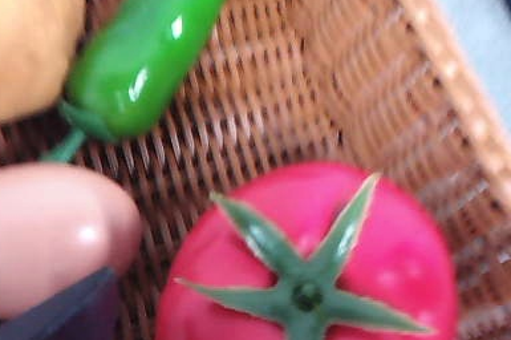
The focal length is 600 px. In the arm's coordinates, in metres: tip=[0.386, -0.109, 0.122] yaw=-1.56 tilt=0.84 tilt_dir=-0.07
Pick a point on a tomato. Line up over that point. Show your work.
Tomato: pixel (308, 316)
Going straight down, the gripper lands at: (328, 297)
Offset right in the image: about -0.004 m
Offset up in the image: about -0.005 m
Image right, in the arm's axes = (cos(yaw), sin(yaw)) = (cos(-1.56), sin(-1.56)) = (0.011, -1.000)
Image up, in the arm's axes = (-sin(yaw), cos(yaw)) = (1.000, 0.011)
Move = offset right * image right + offset up * image up = -0.004 * (0.011, -1.000) + (-0.005) * (1.000, 0.011) = (-0.005, 0.004) m
Target = tip + move = (0.386, -0.109) + (-0.005, 0.004) = (0.381, -0.105) m
Distance to move = sqrt((-0.005)^2 + 0.004^2) = 0.006 m
Lined up before moving (within 0.02 m)? 0.006 < 0.02, so yes
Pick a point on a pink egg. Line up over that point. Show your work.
Pink egg: pixel (21, 234)
Going straight down, the gripper lands at: (328, 297)
Offset right in the image: about -0.081 m
Offset up in the image: about 0.022 m
Image right, in the arm's axes = (cos(yaw), sin(yaw)) = (cos(-1.56), sin(-1.56)) = (0.011, -1.000)
Image up, in the arm's axes = (-sin(yaw), cos(yaw)) = (1.000, 0.011)
Move = offset right * image right + offset up * image up = -0.081 * (0.011, -1.000) + 0.022 * (1.000, 0.011) = (0.021, 0.081) m
Target = tip + move = (0.386, -0.109) + (0.021, 0.081) = (0.407, -0.028) m
Distance to move = sqrt(0.021^2 + 0.081^2) = 0.084 m
Lined up before moving (within 0.02 m)? 0.084 >= 0.02, so no
